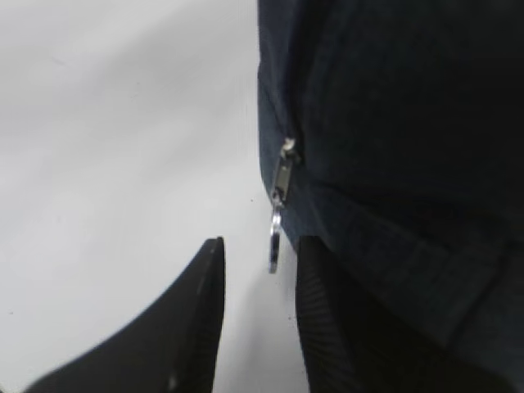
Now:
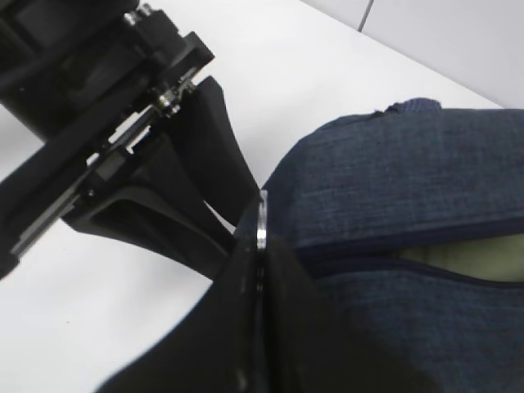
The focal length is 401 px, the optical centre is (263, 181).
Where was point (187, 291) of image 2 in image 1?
[211, 168]
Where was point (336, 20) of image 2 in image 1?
out of view
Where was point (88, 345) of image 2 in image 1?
[88, 243]
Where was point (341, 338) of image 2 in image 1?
on the gripper
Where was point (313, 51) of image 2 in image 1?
out of view
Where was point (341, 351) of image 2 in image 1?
on the gripper
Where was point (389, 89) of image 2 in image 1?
out of view
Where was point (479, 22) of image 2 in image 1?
out of view
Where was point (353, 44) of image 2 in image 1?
out of view
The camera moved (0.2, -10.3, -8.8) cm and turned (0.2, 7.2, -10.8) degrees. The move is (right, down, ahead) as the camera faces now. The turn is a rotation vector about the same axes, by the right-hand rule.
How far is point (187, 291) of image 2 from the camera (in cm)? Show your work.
Match in image 1: (211, 168)
Lens distortion: small
With the camera's turn undone = (211, 168) rotated by (-0.2, -7.2, 10.8) degrees = (162, 155)
Disparity in y = 155 - 291 = -136 px
Pixels from centre = 155 - 181 = -26 px
Depth = (focal length * move down - pixels from centre * move ahead) / disparity = (401 * (-10.3) - (-26) * (-8.8)) / (-136) = (-4130.3 - 228.8) / (-136) = -4359.1 / (-136) = 32.1 cm
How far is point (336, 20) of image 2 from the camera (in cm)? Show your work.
Match in image 1: out of view, so can't triangulate
Depth by eye ~ 62.7 cm
